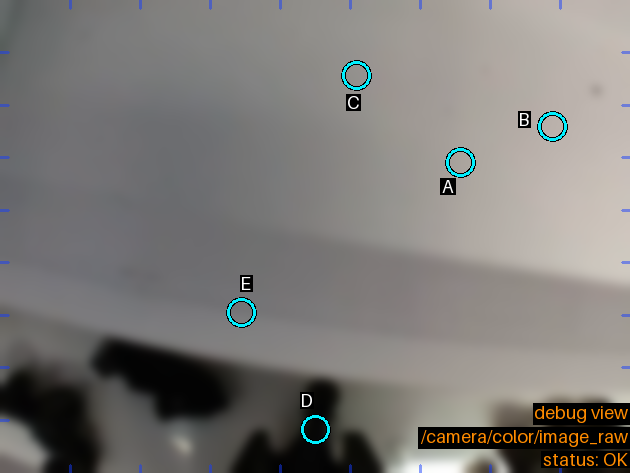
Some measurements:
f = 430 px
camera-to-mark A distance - 0.100 meters.
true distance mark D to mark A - 0.072 meters.
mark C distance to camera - 0.098 meters.
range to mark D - 0.094 meters.
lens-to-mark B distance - 0.100 meters.
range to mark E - 0.099 meters.
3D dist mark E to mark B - 0.092 meters.
